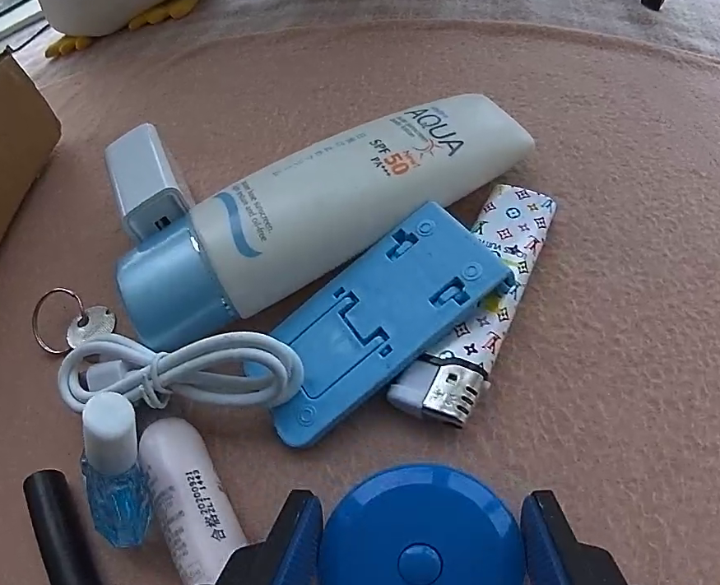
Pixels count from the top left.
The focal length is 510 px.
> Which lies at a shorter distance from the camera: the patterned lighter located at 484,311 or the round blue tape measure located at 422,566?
round blue tape measure
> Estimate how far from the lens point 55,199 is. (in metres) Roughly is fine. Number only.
0.22
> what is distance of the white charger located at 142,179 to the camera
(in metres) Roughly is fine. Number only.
0.16
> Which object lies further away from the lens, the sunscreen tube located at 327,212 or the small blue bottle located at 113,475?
sunscreen tube
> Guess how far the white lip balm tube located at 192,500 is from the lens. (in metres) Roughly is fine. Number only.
0.11
